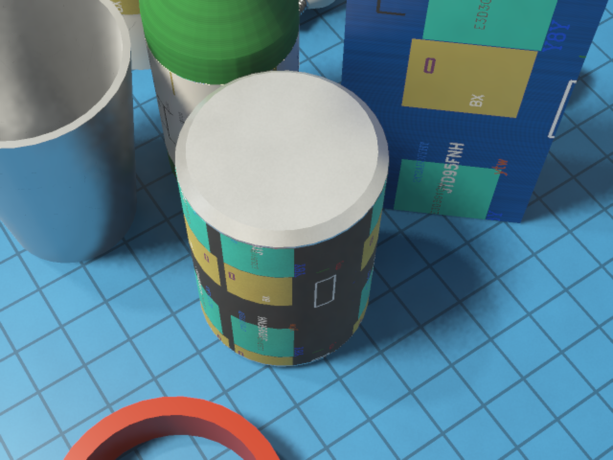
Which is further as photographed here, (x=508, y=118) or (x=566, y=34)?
(x=508, y=118)

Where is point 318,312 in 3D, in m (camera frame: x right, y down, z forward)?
(0.005, 0.031, 0.368)

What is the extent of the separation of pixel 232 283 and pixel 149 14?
106mm

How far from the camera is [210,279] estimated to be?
364 mm

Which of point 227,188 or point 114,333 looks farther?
point 114,333

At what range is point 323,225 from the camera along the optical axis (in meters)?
0.319

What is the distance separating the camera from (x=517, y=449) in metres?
0.394

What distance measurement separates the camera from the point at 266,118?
340 millimetres

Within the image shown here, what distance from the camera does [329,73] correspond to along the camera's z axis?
49.1cm

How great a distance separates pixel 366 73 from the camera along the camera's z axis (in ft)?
1.210

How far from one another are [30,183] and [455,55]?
0.164 meters

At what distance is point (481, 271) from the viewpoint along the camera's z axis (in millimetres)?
435

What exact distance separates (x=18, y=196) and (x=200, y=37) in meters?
0.093

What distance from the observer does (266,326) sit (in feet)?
1.224

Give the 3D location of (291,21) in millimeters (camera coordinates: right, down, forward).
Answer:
(-6, -79, 371)

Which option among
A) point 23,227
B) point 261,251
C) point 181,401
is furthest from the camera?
point 23,227

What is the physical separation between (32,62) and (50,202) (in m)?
0.070

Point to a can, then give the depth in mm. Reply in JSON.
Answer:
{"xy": [283, 213], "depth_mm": 320}
